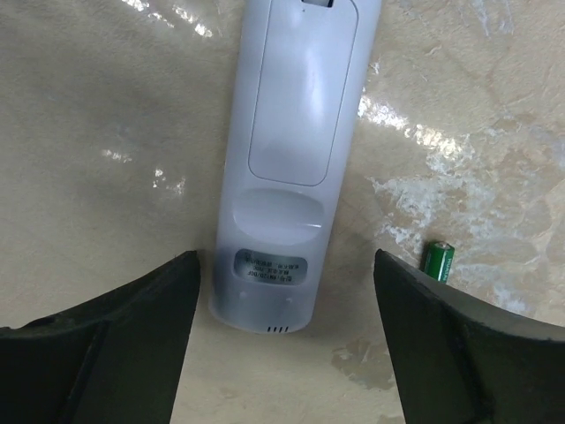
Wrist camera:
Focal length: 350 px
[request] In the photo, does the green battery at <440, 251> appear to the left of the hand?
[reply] no
